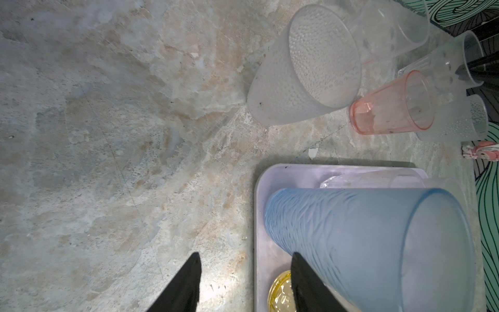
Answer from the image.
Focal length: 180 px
Q1. To center the gripper on the tray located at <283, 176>, go left or right?
Options: left | right
A1. right

Q2. Vertically, in the gripper's view, how far is the frosted tumbler located at <385, 243> from the jaws' center line?
A2. Up: 1.5 cm.

Q3. Compared with the jaws, is the frosted tumbler located at <385, 243> on the left or the right?
Options: left | right
A3. right

